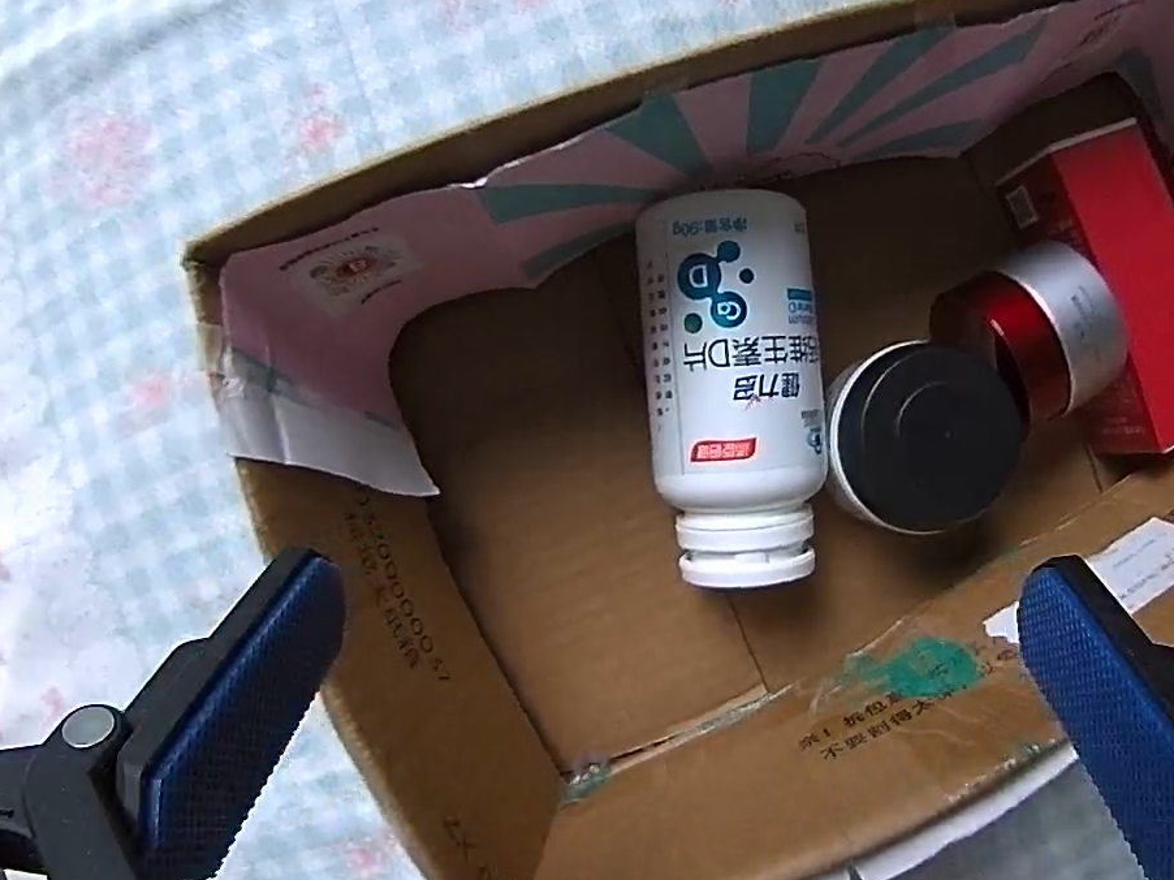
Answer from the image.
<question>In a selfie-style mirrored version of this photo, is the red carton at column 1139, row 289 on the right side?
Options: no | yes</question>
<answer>no</answer>
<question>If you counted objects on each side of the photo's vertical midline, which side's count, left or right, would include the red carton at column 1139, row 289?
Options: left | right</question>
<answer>right</answer>
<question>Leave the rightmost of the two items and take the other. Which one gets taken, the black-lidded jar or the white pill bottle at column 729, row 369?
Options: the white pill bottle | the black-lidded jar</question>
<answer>the white pill bottle</answer>
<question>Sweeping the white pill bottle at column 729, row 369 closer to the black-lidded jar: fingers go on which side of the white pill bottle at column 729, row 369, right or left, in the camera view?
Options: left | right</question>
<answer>left</answer>
